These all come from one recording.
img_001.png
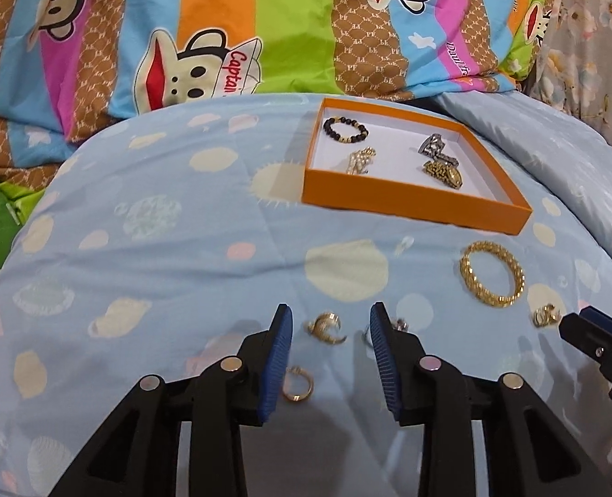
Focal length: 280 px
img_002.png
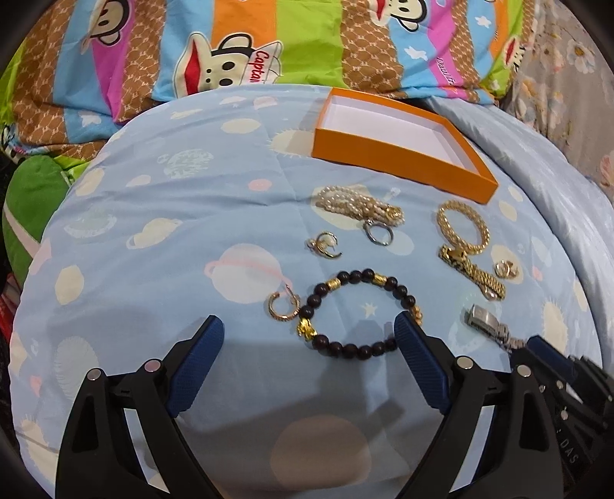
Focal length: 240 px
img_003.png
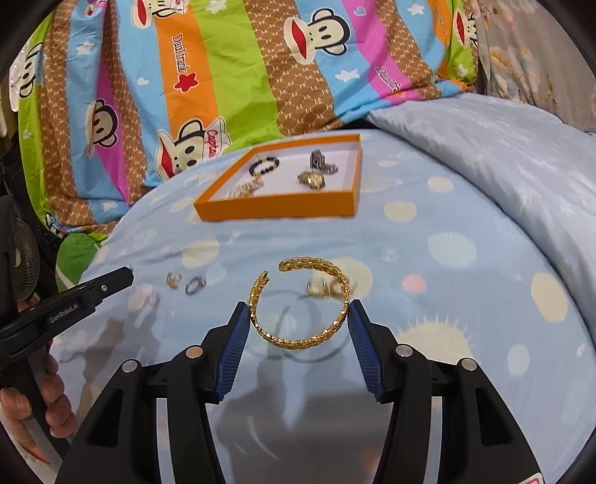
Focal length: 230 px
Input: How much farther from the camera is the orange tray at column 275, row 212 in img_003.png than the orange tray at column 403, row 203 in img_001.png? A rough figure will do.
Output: 2 inches
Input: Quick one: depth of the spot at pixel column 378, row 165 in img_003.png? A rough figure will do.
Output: 12 inches
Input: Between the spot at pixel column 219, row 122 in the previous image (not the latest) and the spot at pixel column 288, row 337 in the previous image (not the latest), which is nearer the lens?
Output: the spot at pixel column 288, row 337 in the previous image (not the latest)
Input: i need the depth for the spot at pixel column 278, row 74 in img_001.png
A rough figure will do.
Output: 16 inches
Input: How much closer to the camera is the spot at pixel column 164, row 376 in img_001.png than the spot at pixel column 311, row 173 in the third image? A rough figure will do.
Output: 7 inches
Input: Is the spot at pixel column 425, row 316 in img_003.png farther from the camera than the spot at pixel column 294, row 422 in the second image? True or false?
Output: true
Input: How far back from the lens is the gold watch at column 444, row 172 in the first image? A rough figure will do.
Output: 10 inches
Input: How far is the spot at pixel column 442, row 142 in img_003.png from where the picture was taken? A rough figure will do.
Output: 11 inches
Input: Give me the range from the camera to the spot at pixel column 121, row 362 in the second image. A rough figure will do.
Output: 4 inches
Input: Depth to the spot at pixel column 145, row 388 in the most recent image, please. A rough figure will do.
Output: 2 inches
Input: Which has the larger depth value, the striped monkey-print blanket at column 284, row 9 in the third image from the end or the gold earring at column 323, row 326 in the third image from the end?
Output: the striped monkey-print blanket
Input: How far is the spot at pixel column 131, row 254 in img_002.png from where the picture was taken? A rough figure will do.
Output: 5 inches
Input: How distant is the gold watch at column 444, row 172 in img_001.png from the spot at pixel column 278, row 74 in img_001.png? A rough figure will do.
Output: 13 inches
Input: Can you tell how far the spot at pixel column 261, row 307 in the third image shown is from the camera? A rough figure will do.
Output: 7 inches
